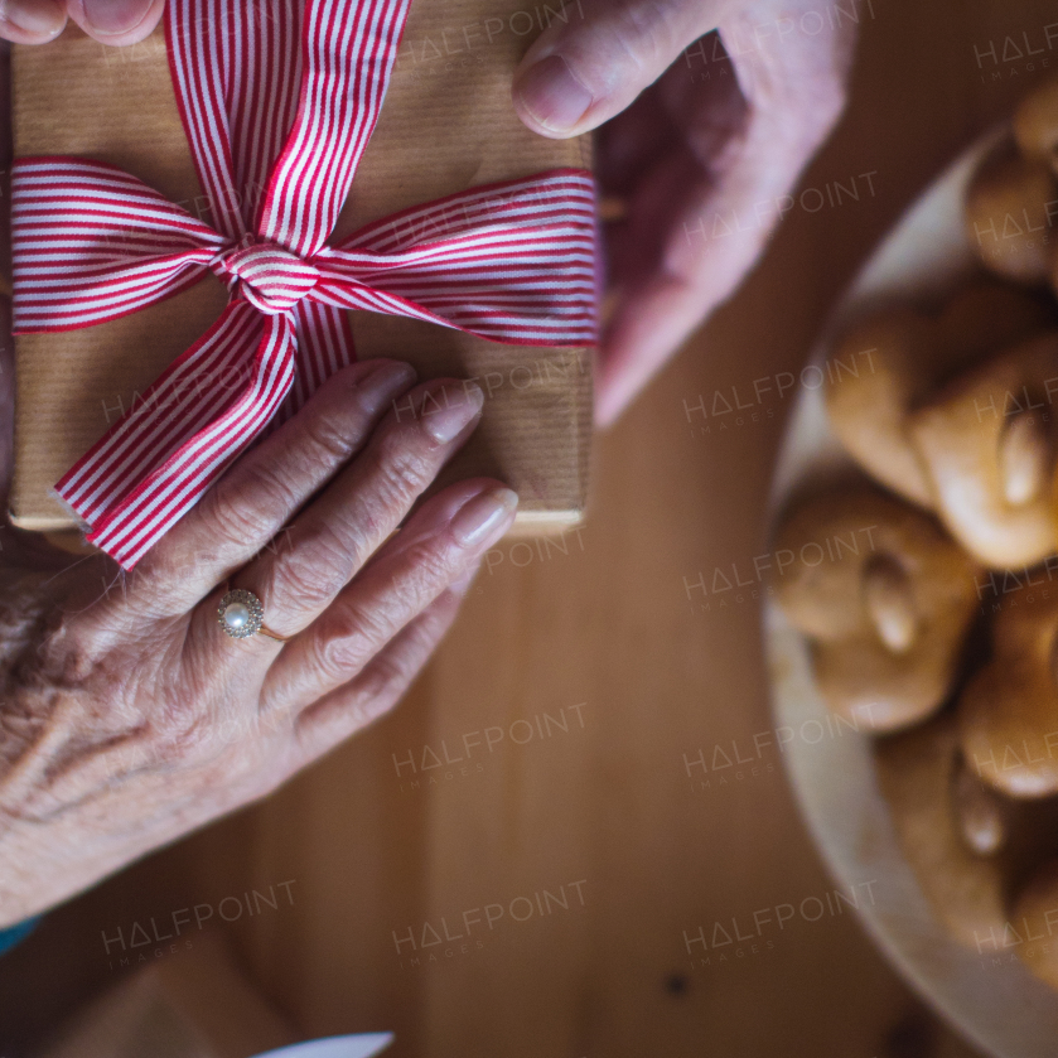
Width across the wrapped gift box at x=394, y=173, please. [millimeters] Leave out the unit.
137
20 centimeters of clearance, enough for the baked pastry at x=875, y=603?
yes
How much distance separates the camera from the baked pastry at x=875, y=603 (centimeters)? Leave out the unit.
49.4
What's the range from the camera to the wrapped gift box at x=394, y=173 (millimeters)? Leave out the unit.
432
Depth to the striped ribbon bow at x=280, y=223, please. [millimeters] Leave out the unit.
419
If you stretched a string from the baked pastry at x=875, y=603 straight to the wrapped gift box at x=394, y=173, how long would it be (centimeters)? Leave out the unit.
17.6
